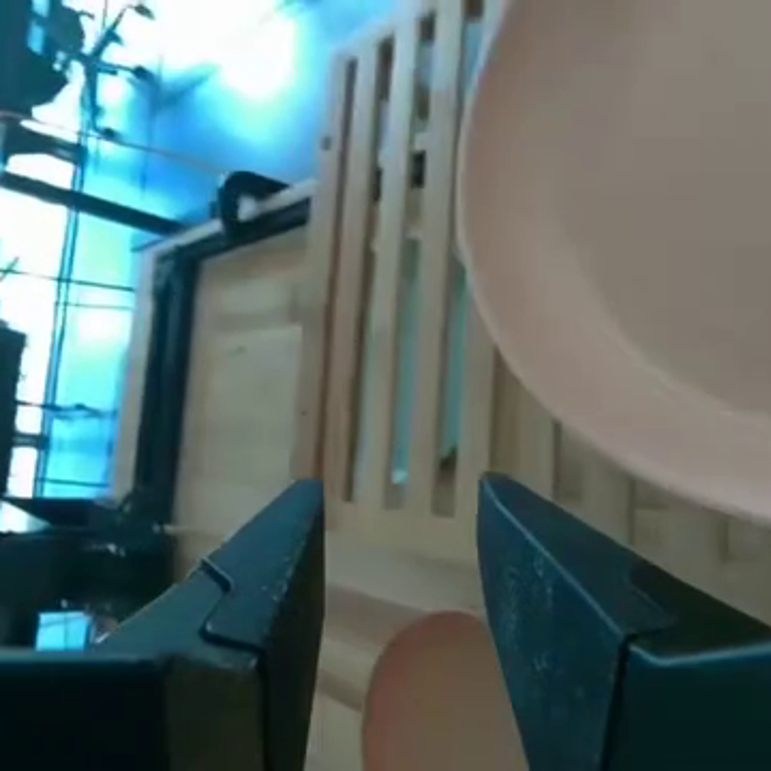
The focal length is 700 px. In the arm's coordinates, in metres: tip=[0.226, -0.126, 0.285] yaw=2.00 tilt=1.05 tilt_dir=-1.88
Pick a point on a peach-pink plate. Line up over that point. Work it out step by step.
Peach-pink plate: pixel (735, 180)
Where the gripper would land: (760, 533)
Gap right in the picture: about 0.010 m, ignoring height (the point only appears left of the landing spot because of the viewpoint)
Gap up in the picture: about 0.100 m
Picture right, in the arm's axes = (cos(yaw), sin(yaw)) = (cos(2.00), sin(2.00)) = (-0.416, 0.909)
Picture up, in the arm's axes = (-sin(yaw), cos(yaw)) = (-0.909, -0.416)
Move = gap right * picture right + gap up * picture up = 0.010 * (-0.416, 0.909) + 0.100 * (-0.909, -0.416) = (-0.095, -0.033) m
Goal = tip + move = (0.226, -0.126) + (-0.095, -0.033) = (0.131, -0.159) m
Distance to move = sqrt((-0.095)^2 + (-0.033)^2) = 0.101 m
Lined up to begin with (within 0.02 m)? 0.101 >= 0.02, so no
